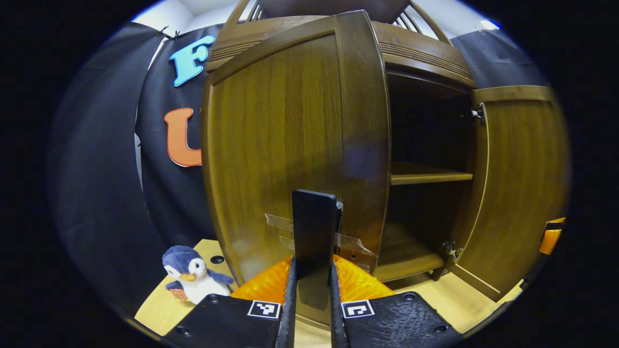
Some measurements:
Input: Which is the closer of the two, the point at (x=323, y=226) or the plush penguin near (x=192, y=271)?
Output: The point at (x=323, y=226).
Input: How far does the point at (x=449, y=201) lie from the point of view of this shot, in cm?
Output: 35.8 cm.
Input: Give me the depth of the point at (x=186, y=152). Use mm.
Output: 615 mm.
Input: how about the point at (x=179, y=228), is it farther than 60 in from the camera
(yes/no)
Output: No.
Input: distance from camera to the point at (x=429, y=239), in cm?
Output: 42.2 cm.
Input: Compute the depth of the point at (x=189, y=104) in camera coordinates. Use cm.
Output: 59.1 cm.
